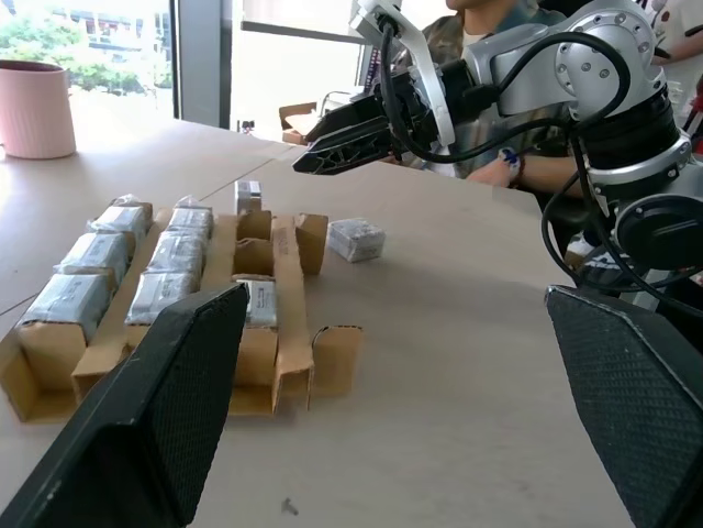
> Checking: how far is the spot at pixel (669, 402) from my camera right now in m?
0.062m
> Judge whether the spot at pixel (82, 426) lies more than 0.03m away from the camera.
yes
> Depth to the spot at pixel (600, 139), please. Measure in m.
0.310m
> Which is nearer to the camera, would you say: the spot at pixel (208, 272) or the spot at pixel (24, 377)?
the spot at pixel (24, 377)
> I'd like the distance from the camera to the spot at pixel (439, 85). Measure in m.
0.281m
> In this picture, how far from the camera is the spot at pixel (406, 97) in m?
0.298m
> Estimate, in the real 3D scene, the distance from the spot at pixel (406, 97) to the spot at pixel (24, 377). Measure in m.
0.278m
